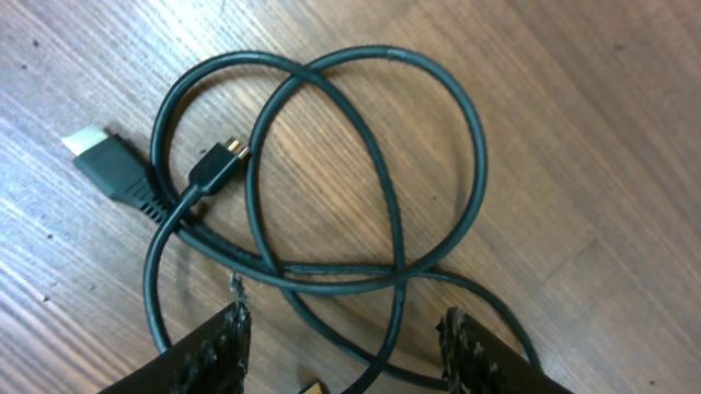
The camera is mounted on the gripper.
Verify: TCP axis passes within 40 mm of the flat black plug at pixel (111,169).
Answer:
No.
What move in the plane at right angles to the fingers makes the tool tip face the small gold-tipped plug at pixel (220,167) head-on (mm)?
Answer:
54 mm to the left / 18 mm up.
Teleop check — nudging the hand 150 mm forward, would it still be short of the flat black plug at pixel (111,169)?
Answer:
No.
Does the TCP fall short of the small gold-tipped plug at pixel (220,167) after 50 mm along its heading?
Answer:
Yes.
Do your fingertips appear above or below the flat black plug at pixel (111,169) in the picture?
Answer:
Below.
